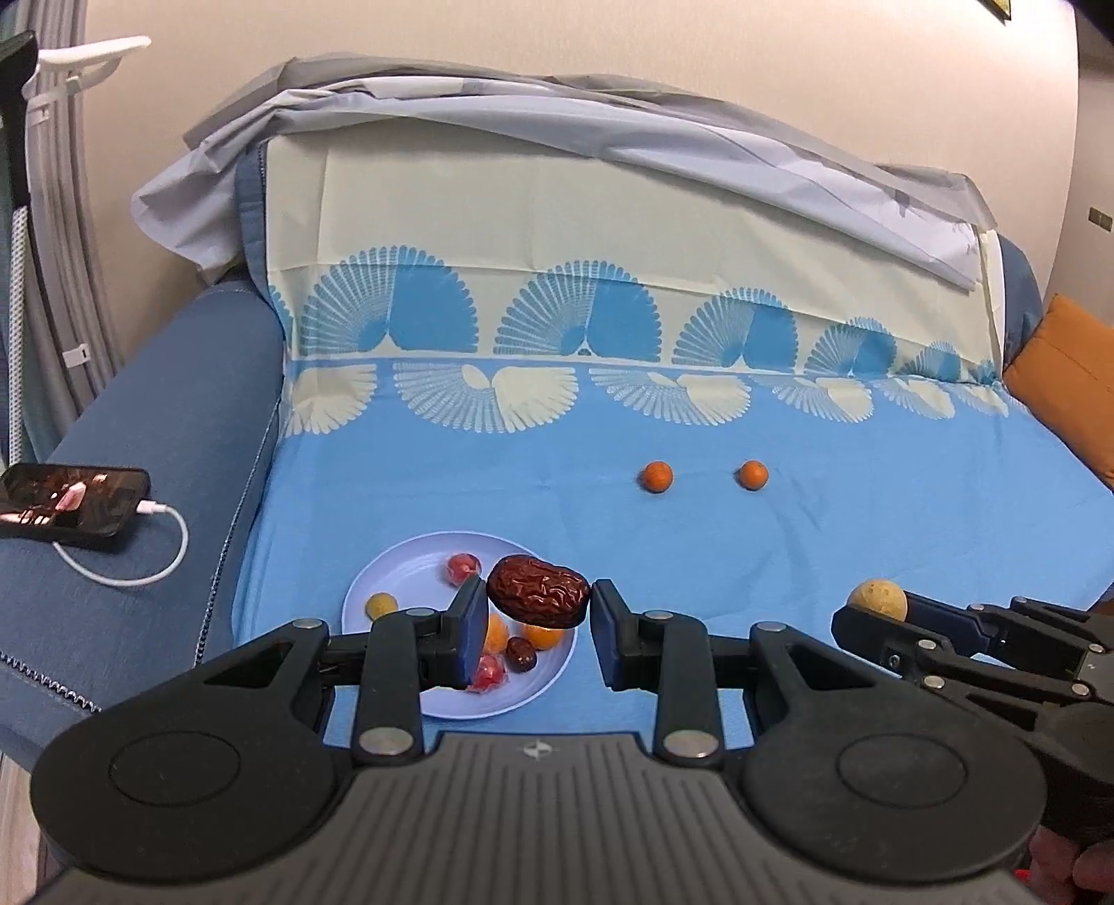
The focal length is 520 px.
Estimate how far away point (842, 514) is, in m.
0.59
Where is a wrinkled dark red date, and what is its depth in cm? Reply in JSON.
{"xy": [535, 592], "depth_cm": 14.0}
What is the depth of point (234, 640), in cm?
37.2
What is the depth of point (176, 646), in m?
0.29
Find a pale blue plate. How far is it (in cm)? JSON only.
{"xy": [408, 570], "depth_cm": 46.8}
